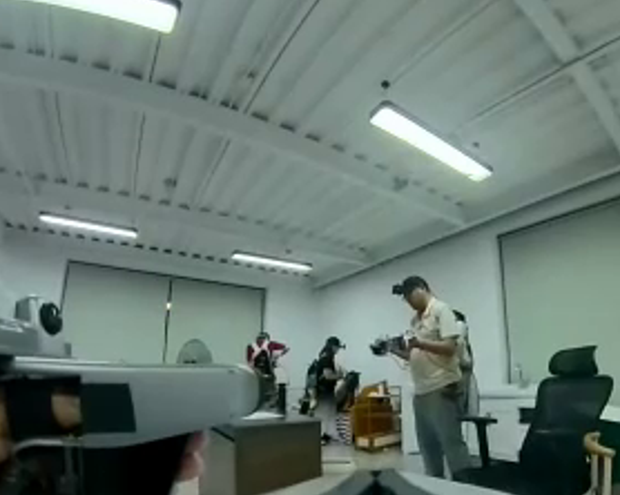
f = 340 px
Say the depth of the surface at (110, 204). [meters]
About 3.926 meters from the camera.
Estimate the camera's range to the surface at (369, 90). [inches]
About 93.0 inches from the camera.
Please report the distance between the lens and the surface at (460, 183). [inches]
The surface at (460, 183) sits about 131.7 inches away.
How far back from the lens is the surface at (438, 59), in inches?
The camera is 78.6 inches from the surface at (438, 59).
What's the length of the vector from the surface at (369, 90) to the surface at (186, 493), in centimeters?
roughly 334.9 centimeters
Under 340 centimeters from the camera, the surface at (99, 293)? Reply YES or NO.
NO
